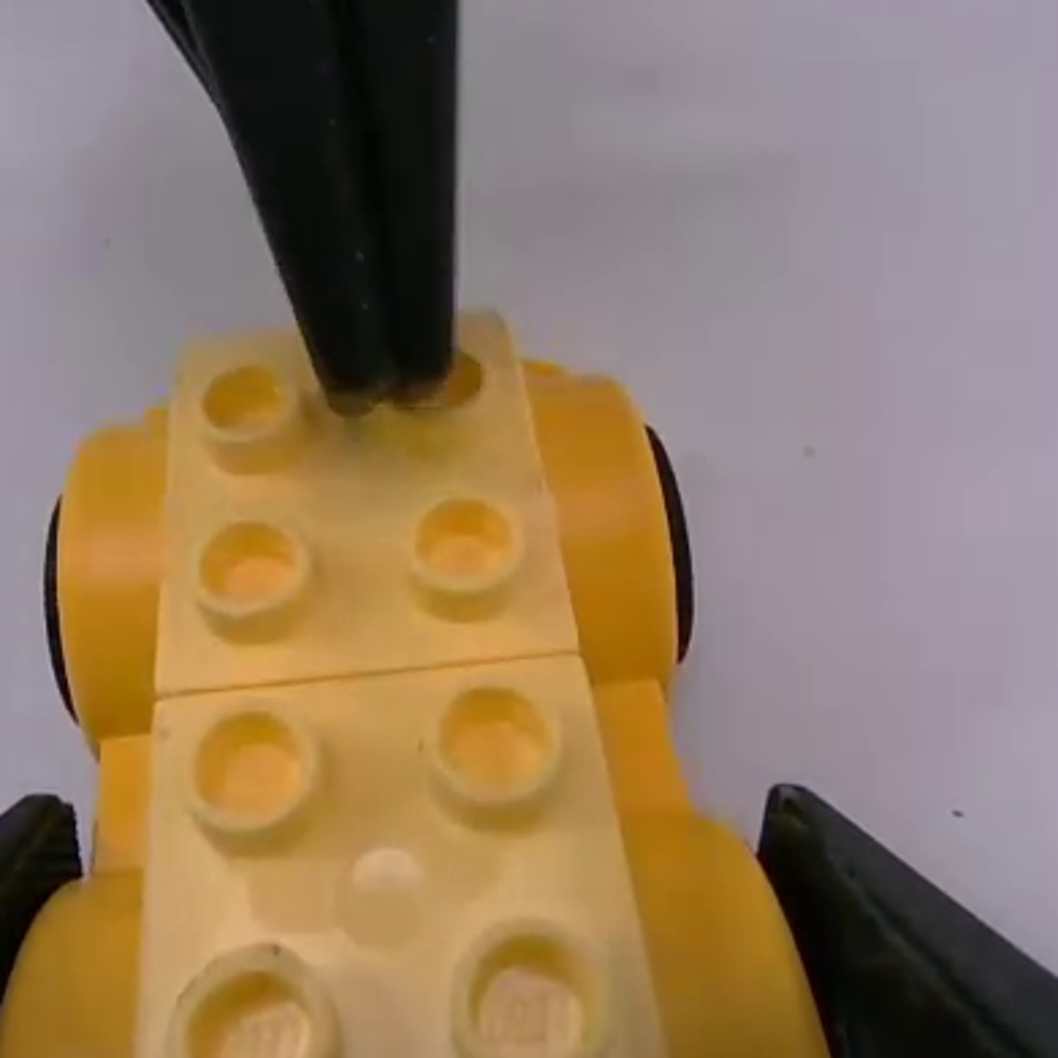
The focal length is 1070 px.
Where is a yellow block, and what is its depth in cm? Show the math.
Pixel: (389, 896)
Opposite edges: (147, 878), (628, 878)
Apparent span = 628 - 147 = 481 px
Actual span ~ 3.1 cm
Depth = focal length * actual span / apparent span = 1070 * 3.1 / 481 = 6.9 cm
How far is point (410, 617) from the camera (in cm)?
8.0
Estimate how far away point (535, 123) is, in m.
0.184
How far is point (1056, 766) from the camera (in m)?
0.111
